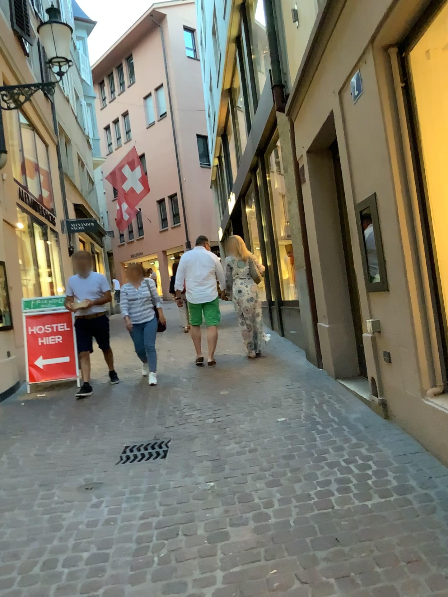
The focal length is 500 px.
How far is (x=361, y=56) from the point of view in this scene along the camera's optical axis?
10.2 feet

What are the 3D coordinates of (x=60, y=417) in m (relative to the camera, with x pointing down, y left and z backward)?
(1.23, 1.59, -4.86)

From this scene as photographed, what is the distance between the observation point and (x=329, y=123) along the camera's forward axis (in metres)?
4.12

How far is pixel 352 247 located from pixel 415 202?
0.91 meters

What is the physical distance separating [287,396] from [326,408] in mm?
594

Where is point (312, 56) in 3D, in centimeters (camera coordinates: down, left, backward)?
(-195, -74, -411)

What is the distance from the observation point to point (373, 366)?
12.2ft

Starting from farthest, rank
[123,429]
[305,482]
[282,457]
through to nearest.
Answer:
[123,429] → [282,457] → [305,482]

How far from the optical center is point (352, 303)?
4.63 meters

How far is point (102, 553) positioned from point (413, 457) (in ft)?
5.87

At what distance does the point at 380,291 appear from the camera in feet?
11.4

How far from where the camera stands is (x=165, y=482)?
3.07 meters

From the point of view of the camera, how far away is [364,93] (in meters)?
3.19

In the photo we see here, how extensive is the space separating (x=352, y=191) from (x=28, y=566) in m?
3.01

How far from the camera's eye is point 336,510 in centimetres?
244

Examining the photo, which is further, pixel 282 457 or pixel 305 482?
pixel 282 457

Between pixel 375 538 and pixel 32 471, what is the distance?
2.40 metres

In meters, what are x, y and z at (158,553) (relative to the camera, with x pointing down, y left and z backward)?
(1.21, 0.30, -2.32)

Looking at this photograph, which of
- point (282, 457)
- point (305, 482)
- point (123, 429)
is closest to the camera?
point (305, 482)

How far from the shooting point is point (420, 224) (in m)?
2.89

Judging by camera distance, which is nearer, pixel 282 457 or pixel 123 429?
pixel 282 457

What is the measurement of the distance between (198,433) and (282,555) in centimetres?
184
